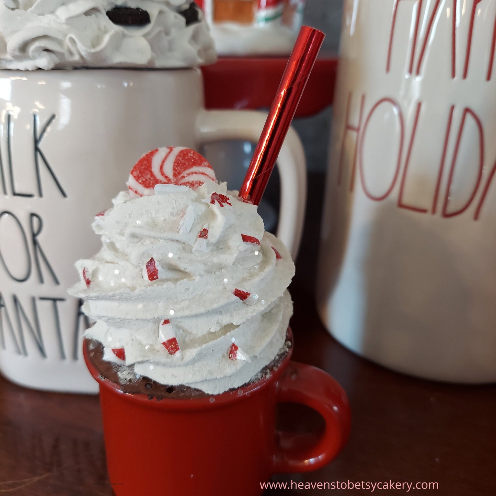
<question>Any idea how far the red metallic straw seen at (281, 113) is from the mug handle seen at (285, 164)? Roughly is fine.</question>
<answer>4 centimetres</answer>
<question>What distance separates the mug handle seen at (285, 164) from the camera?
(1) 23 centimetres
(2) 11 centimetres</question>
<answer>1</answer>
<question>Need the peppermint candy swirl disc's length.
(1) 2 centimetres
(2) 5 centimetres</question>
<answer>1</answer>
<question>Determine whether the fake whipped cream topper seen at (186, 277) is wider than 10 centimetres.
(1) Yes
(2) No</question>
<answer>2</answer>
